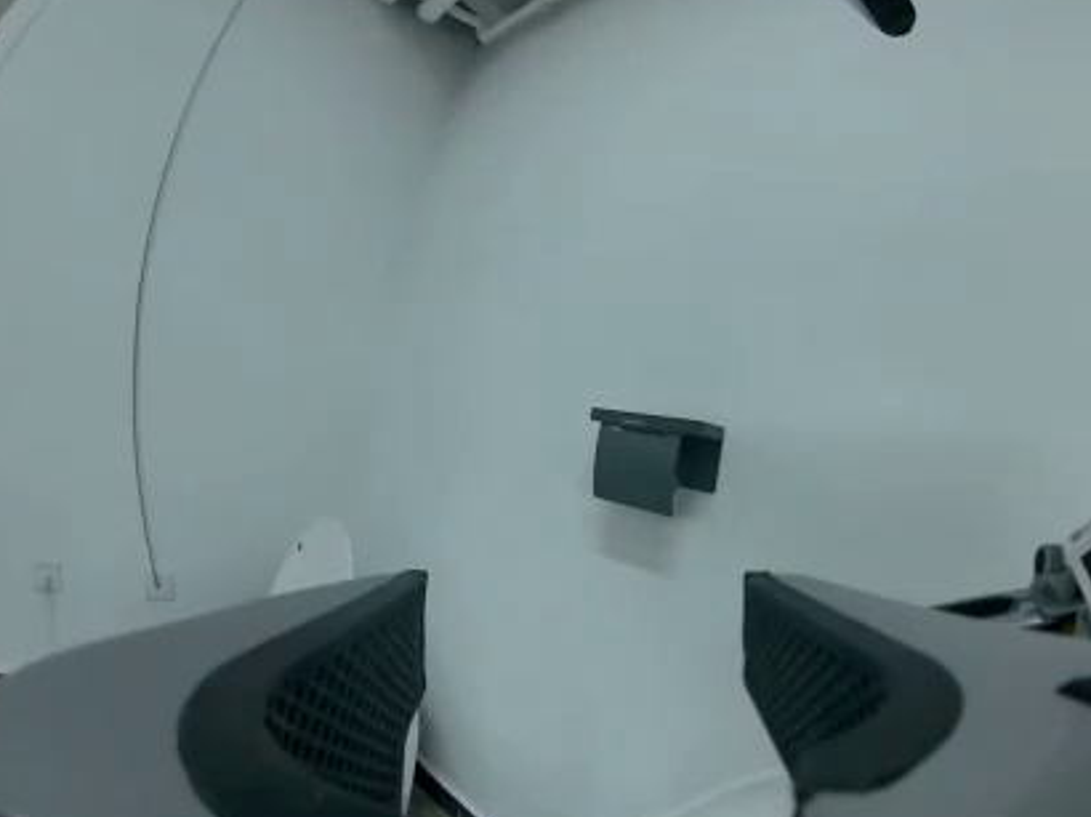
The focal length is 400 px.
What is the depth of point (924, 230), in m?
0.457
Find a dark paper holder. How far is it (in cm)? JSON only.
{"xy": [645, 456], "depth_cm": 53.4}
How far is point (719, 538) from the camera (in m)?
0.549
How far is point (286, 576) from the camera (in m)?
0.662
